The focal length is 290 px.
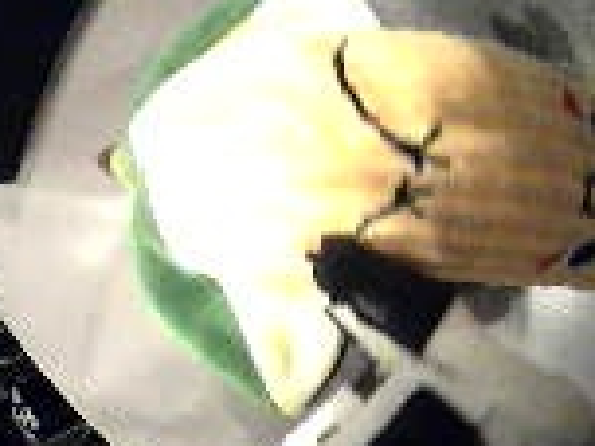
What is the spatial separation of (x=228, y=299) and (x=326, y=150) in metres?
0.056

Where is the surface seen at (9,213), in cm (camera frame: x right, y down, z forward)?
(-23.6, -2.0, 17.3)

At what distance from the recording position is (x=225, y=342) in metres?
0.088

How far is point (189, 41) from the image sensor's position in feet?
0.287

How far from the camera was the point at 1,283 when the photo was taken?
0.574 feet

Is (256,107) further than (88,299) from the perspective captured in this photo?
No

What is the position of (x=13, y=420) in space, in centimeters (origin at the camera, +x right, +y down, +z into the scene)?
(-27.3, 19.1, 15.7)

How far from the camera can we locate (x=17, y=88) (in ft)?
0.481

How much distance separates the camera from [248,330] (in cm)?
8.6

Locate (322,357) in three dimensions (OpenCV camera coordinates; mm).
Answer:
(10, 46, 96)

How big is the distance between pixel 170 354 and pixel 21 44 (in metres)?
0.238

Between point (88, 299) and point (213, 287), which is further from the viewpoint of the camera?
point (88, 299)

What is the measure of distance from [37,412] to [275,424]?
224 mm

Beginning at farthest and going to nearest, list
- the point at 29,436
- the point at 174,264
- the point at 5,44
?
1. the point at 29,436
2. the point at 5,44
3. the point at 174,264

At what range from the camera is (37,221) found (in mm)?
161

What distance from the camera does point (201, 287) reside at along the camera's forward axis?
90mm

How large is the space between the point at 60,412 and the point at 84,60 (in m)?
0.308

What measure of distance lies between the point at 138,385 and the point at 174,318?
0.084 m

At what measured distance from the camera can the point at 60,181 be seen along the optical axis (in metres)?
0.155

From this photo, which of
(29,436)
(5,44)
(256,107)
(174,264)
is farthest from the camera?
(29,436)

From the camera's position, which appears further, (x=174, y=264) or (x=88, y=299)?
(x=88, y=299)

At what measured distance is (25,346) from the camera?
0.162m

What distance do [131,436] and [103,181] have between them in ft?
0.520
